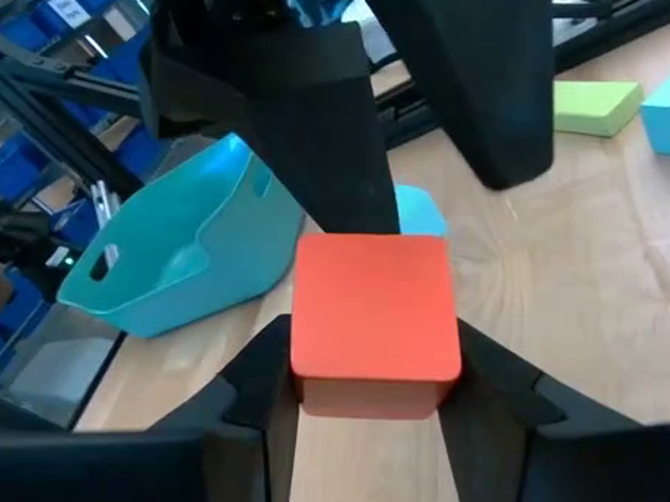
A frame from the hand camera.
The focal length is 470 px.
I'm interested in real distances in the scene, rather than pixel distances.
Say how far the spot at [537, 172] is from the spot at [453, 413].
Approximately 4.7 centimetres
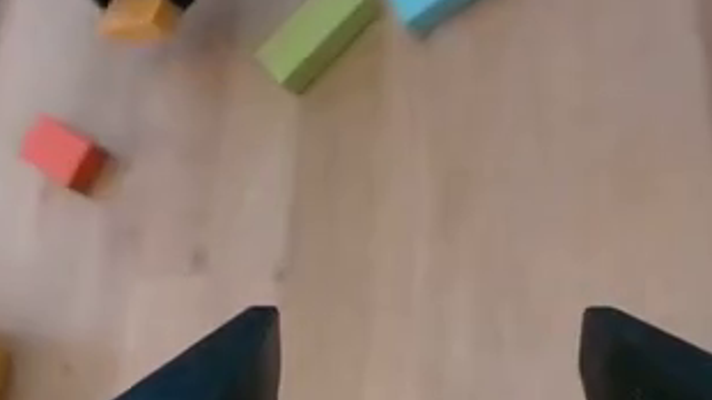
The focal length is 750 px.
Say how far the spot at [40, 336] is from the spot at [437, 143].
Approximately 25.0 centimetres
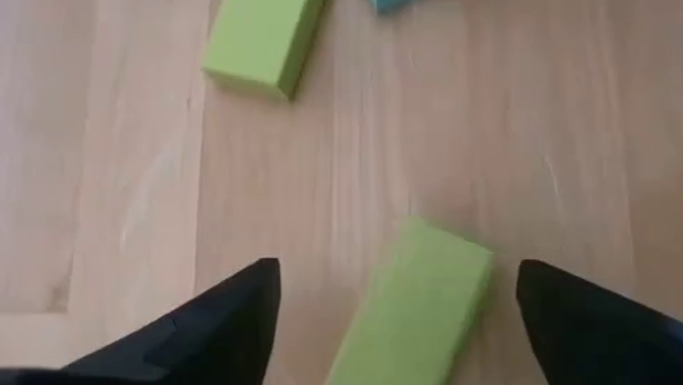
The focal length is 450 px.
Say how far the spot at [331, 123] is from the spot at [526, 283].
Approximately 8.3 centimetres
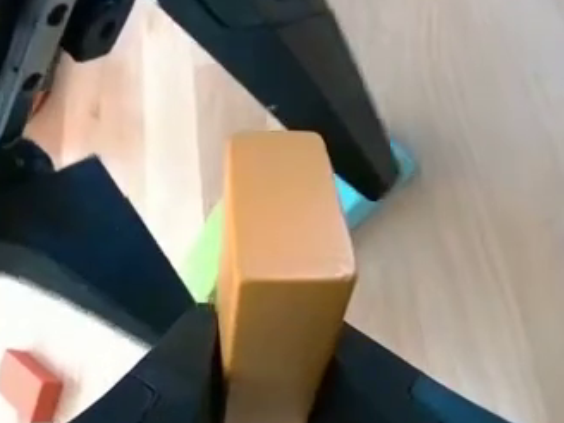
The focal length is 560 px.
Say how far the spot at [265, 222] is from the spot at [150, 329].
Approximately 7.6 centimetres
